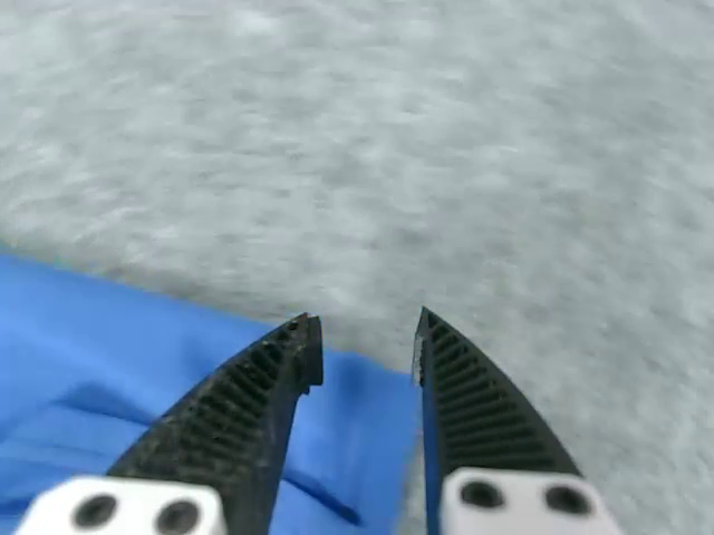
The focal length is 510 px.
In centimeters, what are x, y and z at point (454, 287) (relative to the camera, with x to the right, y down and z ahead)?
(3.6, 0.9, 17.3)

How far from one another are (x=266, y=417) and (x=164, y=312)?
0.249ft

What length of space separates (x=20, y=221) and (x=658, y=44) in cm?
22.5

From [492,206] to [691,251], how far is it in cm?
7.7

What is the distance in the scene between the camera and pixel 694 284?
18.4 centimetres

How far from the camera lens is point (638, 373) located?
18.2cm

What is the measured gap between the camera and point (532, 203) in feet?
0.58

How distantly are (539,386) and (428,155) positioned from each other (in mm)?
89

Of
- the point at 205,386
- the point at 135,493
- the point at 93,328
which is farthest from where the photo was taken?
the point at 93,328

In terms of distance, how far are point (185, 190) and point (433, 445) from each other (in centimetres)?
11.7

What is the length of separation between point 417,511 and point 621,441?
0.08 m

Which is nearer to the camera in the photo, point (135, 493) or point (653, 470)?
point (135, 493)

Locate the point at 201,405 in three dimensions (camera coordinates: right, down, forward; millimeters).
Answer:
(-29, 28, 98)

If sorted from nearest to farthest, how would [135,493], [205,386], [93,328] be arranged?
[135,493], [205,386], [93,328]

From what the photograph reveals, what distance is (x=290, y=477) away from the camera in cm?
16.6

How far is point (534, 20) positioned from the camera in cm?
17.4

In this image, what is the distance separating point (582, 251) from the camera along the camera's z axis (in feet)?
0.59

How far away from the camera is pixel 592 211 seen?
0.587 feet

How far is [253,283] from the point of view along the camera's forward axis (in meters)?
0.17

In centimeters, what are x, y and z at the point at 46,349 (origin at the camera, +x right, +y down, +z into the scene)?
(-9.3, 2.7, 15.6)

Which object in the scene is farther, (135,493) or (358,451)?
(358,451)

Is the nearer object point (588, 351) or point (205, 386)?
point (205, 386)

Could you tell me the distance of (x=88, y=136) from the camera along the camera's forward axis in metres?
0.17
